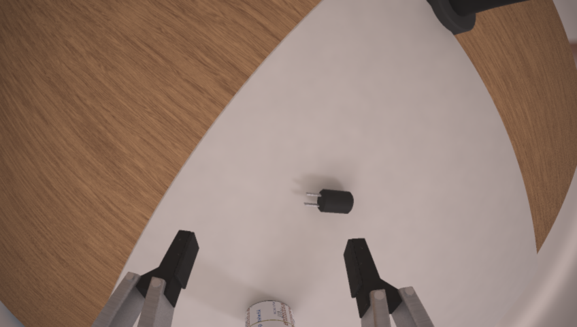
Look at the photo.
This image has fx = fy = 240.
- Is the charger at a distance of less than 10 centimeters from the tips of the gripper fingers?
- Nope.
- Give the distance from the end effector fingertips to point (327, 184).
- 16.8 centimeters.
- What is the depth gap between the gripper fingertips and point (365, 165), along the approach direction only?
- 15.9 centimeters.
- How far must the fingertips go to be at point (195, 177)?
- 16.7 centimeters.
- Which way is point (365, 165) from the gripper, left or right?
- Right.
